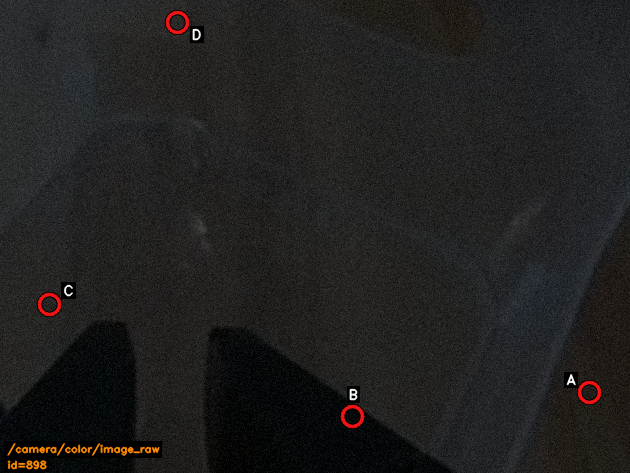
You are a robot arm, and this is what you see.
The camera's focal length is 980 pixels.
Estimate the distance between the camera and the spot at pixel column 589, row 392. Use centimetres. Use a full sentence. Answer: In camera coordinates, the spot at pixel column 589, row 392 has a depth of 23.3 centimetres.
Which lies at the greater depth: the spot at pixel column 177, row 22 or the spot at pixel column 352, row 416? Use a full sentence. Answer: When the spot at pixel column 177, row 22 and the spot at pixel column 352, row 416 are compared by camera distance, the farther is the spot at pixel column 177, row 22.
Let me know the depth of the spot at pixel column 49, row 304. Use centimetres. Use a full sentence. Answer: In this image, the depth of the spot at pixel column 49, row 304 is roughly 21.5 centimetres.
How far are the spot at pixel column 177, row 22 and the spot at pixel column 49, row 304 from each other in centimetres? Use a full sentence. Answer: The 3D distance between the spot at pixel column 177, row 22 and the spot at pixel column 49, row 304 comes to 9.7 centimetres.
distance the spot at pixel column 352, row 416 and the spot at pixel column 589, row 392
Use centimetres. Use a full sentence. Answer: The estimated distance from the spot at pixel column 589, row 392 to the spot at pixel column 352, row 416 is 15.9 centimetres.
